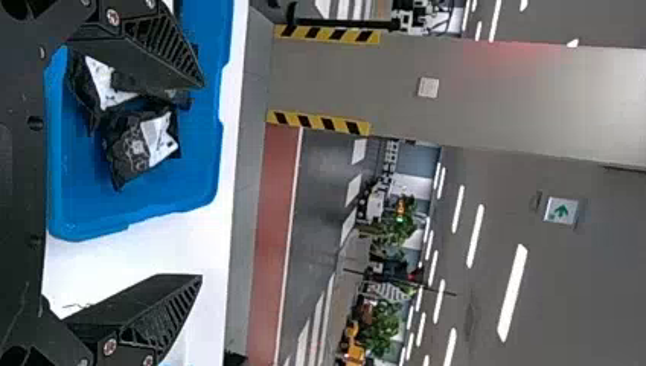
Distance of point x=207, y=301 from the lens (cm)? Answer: Depth: 66.5 centimetres.
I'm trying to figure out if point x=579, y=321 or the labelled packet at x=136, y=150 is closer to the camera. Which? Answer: The labelled packet at x=136, y=150 is closer to the camera.
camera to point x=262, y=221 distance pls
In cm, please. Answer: I'd estimate 291.8 centimetres.
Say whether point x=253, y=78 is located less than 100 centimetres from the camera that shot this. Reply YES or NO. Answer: NO
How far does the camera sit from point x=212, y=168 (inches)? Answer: Roughly 18.7 inches.
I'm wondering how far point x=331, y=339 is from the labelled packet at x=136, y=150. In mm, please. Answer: About 8511 millimetres apart.
